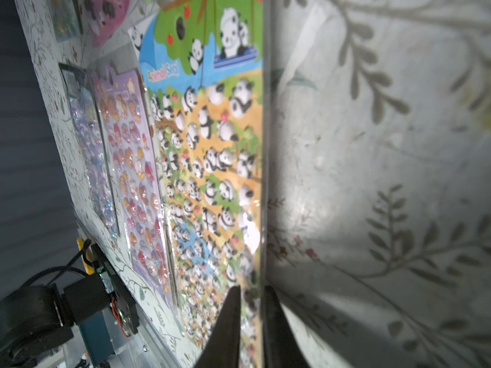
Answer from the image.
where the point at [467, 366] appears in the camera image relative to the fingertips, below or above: below
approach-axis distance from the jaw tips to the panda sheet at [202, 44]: 36 millimetres
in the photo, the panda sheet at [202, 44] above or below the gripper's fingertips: above
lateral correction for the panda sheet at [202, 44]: left
